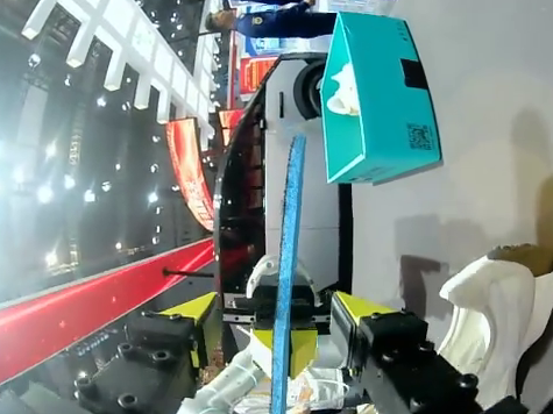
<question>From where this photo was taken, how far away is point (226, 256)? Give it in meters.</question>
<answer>about 2.80 meters</answer>
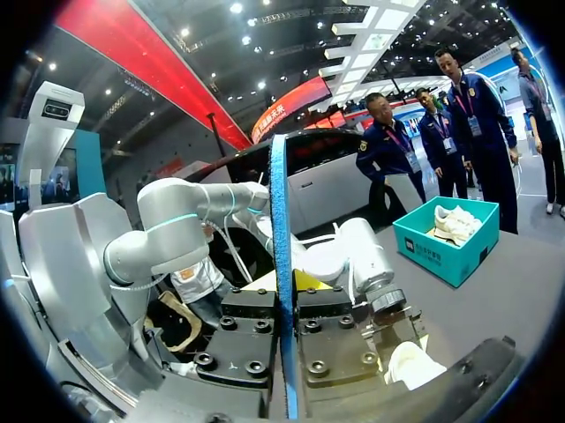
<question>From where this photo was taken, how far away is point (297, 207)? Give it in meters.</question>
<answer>about 2.64 meters</answer>
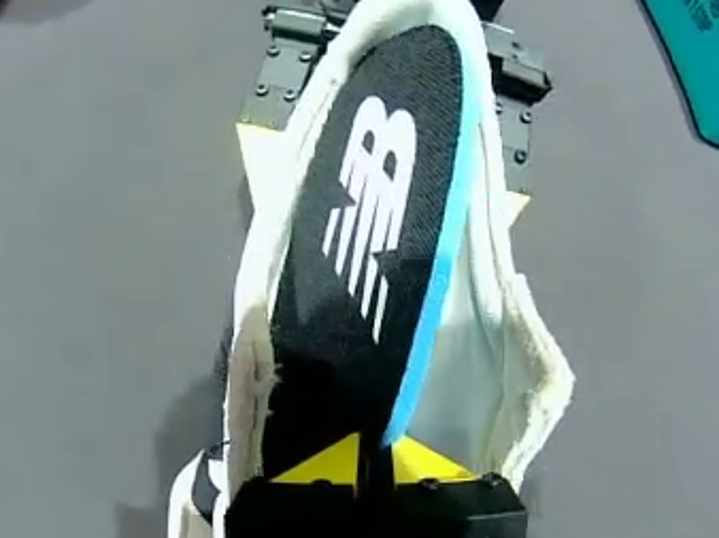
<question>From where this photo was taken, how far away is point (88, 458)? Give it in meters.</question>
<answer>about 0.16 meters</answer>
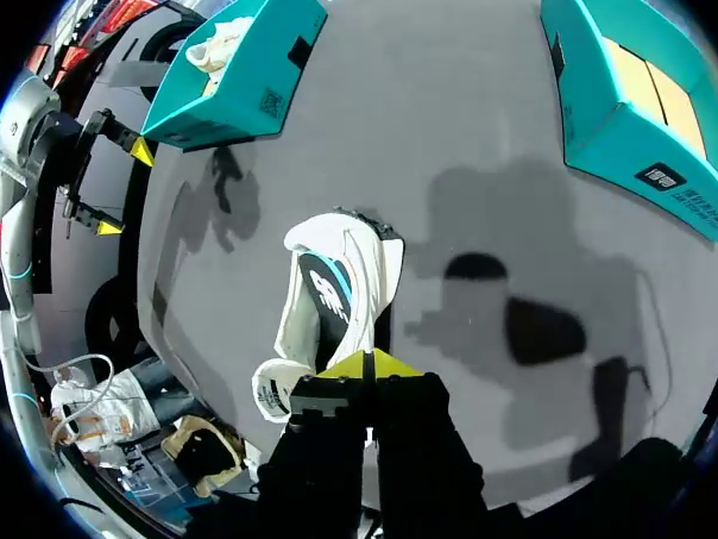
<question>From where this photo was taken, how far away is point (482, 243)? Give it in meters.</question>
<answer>about 0.24 meters</answer>
